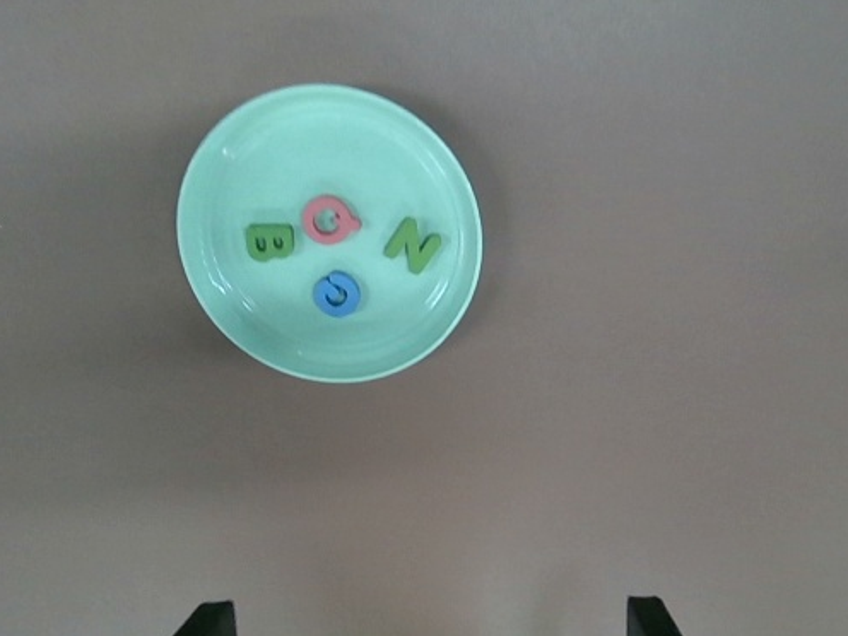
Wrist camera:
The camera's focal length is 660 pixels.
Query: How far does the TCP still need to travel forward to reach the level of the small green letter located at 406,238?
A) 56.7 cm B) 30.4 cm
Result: B
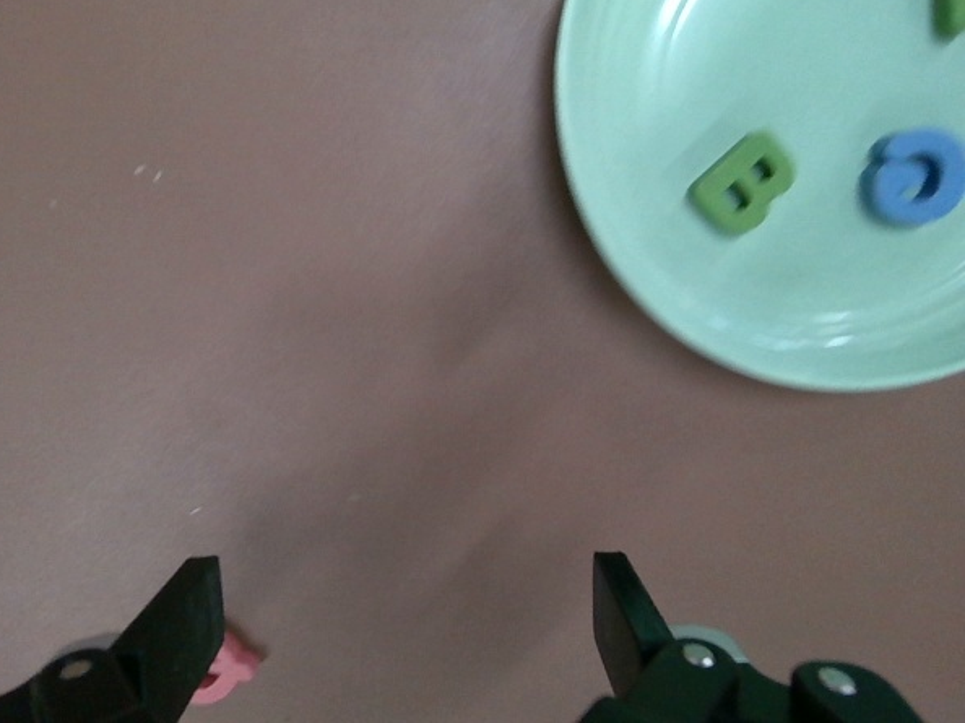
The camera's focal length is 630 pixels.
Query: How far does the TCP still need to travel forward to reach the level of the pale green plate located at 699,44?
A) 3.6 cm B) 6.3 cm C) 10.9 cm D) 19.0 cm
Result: B
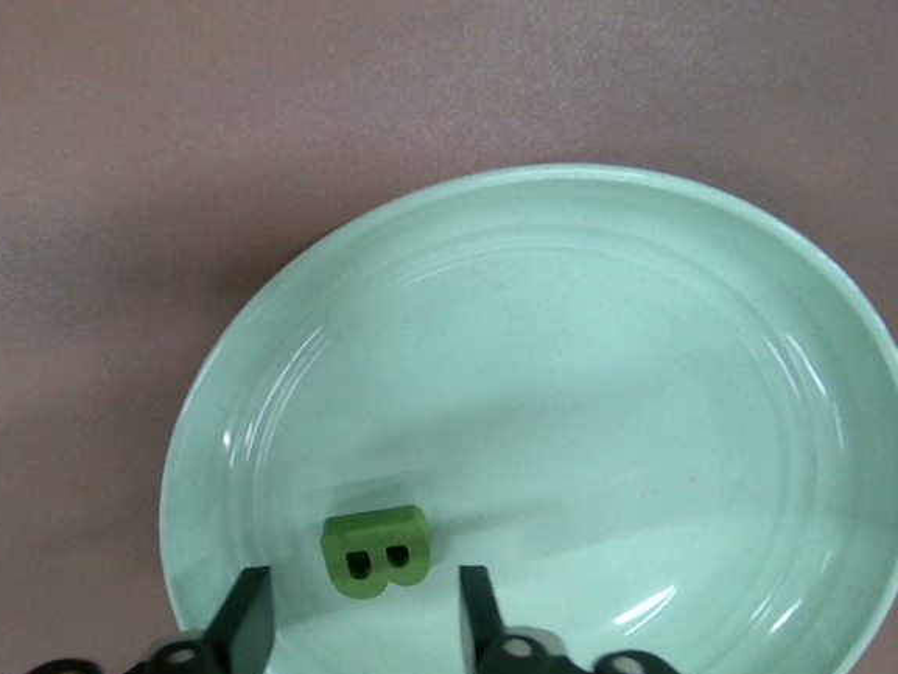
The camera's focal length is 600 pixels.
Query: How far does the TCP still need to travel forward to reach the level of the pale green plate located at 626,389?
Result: 1.1 cm.
